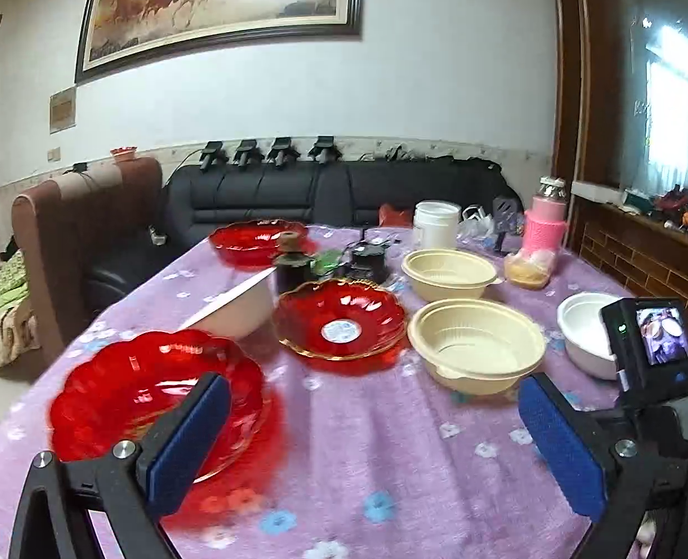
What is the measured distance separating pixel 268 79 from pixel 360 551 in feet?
6.29

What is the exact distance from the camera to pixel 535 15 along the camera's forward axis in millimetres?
1341

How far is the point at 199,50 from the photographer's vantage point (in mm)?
1488

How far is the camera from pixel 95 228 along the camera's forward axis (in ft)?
3.94

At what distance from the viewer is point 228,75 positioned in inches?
61.36

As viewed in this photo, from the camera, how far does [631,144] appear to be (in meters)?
1.08

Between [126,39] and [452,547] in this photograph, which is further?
[126,39]

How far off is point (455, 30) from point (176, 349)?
197.6 centimetres

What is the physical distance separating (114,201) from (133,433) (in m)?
1.48

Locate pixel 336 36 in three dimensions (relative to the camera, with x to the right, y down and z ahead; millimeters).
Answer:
(-71, -1278, 1482)

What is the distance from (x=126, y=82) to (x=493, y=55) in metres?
2.18

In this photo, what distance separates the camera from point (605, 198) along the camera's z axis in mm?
1090

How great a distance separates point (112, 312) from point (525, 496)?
1.747ft

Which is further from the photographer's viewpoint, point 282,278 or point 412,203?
point 412,203

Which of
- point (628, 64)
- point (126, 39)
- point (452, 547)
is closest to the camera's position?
point (452, 547)

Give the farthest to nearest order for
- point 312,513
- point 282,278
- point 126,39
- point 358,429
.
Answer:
point 126,39
point 282,278
point 358,429
point 312,513

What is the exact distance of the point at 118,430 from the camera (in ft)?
0.77

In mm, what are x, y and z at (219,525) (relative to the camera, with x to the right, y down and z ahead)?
(-89, 167, 178)

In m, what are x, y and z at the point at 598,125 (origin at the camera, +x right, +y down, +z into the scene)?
(1.176, -0.726, 1.152)

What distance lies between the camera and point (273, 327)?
37.7 cm

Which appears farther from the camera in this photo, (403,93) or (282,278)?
(403,93)

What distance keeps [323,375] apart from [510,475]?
206 mm

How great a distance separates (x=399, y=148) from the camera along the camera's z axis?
1.70 meters
